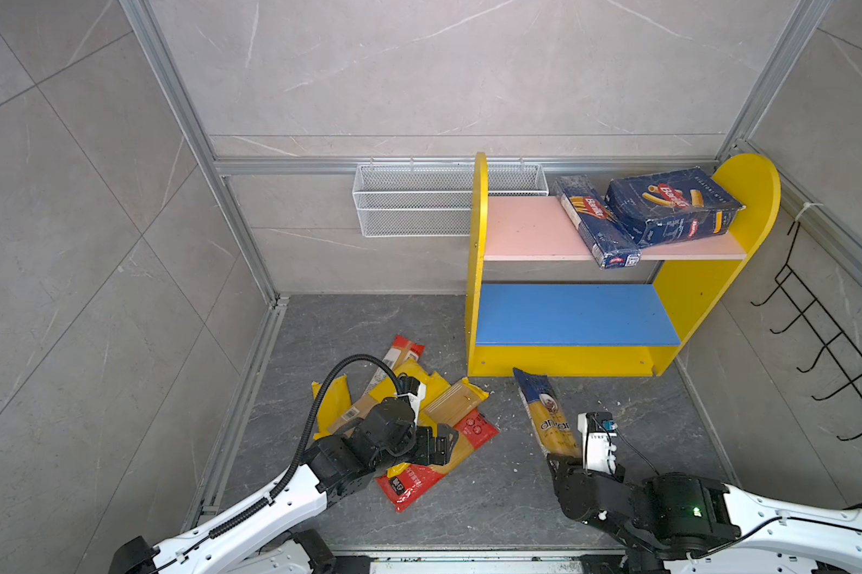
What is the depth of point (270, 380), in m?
1.044
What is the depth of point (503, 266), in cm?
119.2
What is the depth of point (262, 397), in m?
1.006
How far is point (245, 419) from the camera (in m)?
0.977
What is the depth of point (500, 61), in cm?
77.8
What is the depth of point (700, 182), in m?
0.771
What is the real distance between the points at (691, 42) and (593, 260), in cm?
47.8
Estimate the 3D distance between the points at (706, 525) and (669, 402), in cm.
62.5
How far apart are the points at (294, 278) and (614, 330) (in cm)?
92.7
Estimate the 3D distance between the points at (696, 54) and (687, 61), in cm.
2.0
